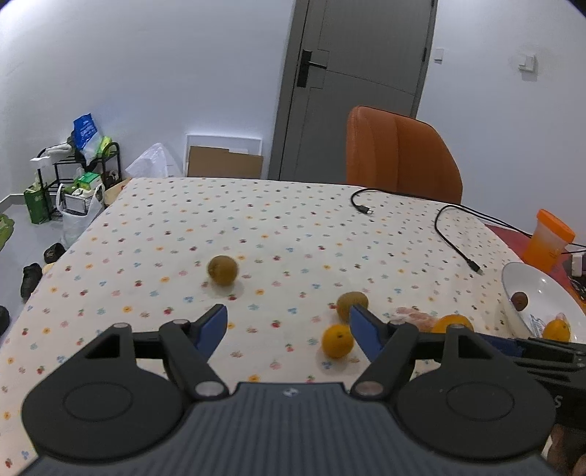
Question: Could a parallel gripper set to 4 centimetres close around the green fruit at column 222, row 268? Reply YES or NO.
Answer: YES

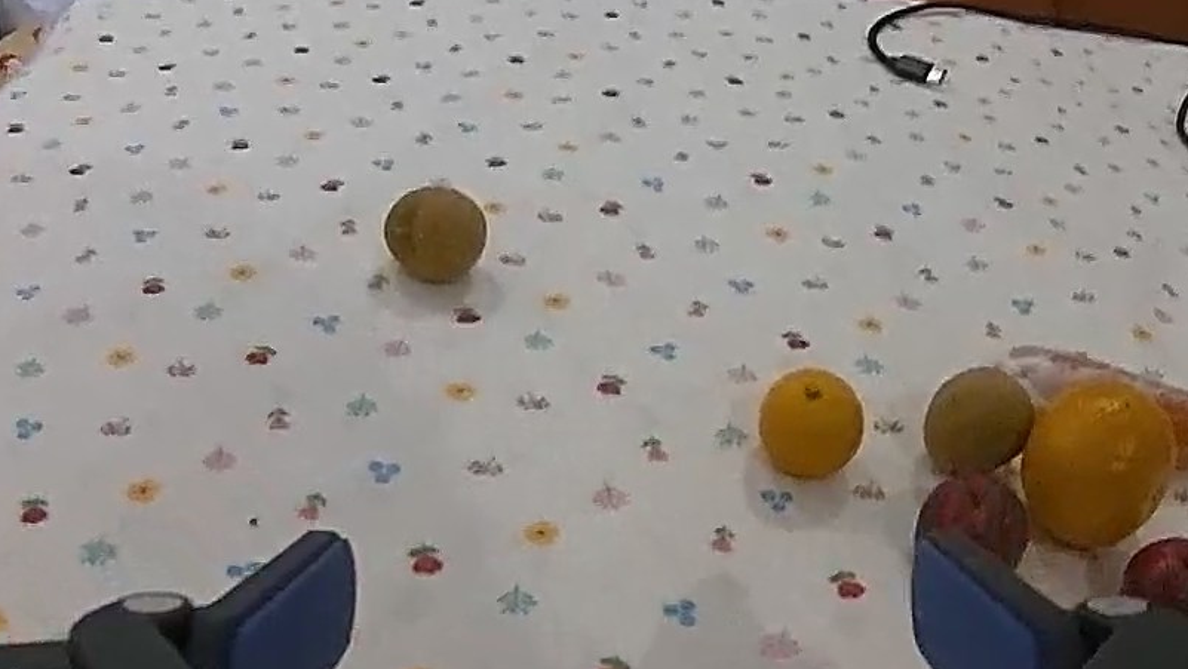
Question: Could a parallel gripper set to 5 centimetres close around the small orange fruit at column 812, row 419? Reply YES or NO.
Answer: YES

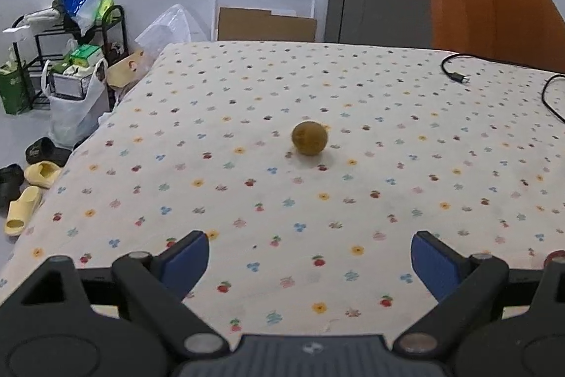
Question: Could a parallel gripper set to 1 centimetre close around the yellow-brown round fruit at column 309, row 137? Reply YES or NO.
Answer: NO

